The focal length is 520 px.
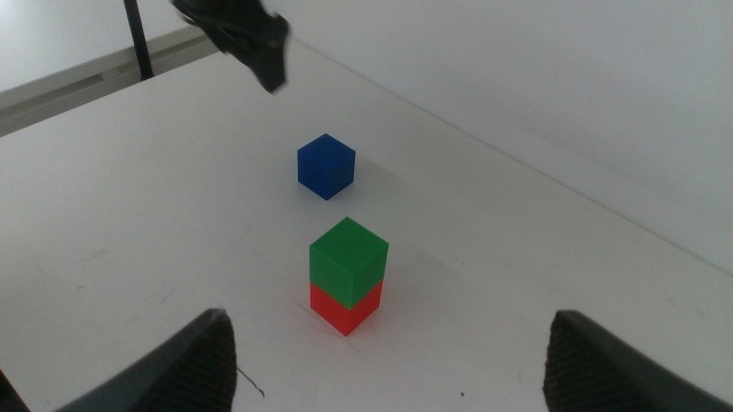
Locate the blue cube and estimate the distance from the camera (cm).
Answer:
(326, 166), 60.0 cm

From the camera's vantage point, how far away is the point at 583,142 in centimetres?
64.4

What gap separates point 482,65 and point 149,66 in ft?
1.754

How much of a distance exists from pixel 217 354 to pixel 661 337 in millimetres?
555

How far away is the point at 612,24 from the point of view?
1.823 ft

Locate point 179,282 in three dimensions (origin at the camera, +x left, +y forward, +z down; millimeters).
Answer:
(184, 530, 75)

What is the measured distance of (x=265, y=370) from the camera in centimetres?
46.9

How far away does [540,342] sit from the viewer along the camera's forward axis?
51.5cm

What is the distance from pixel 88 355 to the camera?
1.531 feet

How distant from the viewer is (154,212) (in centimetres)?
59.5

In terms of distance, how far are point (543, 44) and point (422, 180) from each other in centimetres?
21.7

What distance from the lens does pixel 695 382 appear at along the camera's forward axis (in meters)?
0.498

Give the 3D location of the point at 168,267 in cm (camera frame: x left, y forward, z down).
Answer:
(19.8, 54.1, 6.1)

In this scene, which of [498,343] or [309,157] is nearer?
[498,343]

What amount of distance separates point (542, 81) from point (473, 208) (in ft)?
0.584

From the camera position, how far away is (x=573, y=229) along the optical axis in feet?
2.080

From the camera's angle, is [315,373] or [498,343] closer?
[315,373]

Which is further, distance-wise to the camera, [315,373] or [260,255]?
[260,255]
